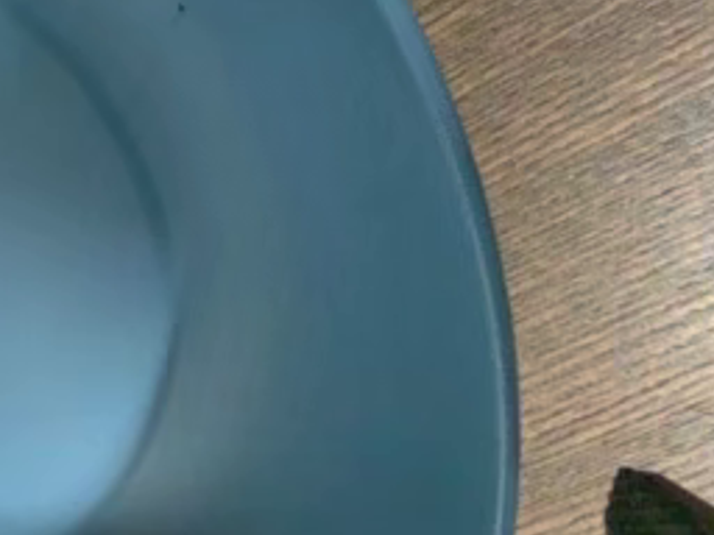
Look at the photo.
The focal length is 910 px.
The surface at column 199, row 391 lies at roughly 14.0 centimeters from the camera.
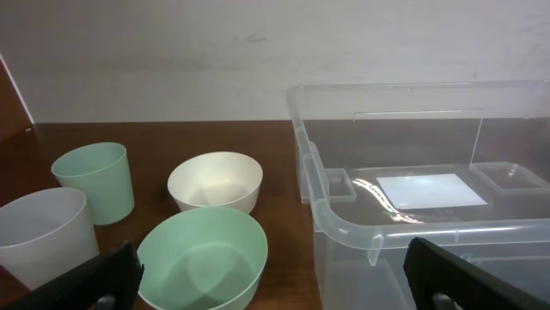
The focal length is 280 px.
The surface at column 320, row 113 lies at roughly 39.4 centimeters from the camera.
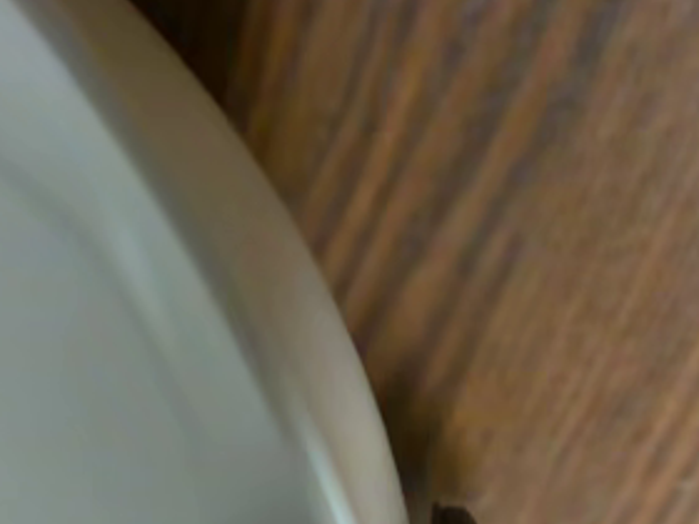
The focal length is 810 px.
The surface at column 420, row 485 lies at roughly 10.1 centimeters from the camera.
